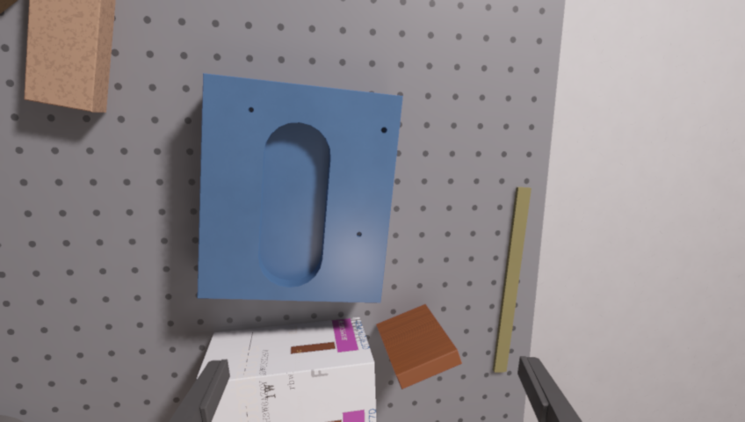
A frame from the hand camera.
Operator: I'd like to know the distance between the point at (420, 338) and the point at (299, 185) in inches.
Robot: 7
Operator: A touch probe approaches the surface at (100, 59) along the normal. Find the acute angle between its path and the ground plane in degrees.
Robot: 1
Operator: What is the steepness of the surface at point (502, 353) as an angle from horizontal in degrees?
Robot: 0
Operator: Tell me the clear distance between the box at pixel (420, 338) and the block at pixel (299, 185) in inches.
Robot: 2
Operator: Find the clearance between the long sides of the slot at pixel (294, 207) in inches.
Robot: 2
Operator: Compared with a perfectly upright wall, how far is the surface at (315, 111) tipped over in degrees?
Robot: 90
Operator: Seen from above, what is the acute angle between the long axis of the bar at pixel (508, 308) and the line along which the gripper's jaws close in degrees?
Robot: 86
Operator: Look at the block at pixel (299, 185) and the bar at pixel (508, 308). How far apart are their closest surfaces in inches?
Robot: 5
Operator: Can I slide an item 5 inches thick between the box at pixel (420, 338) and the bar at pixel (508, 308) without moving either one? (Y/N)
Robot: N
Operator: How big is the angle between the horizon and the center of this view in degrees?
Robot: 75
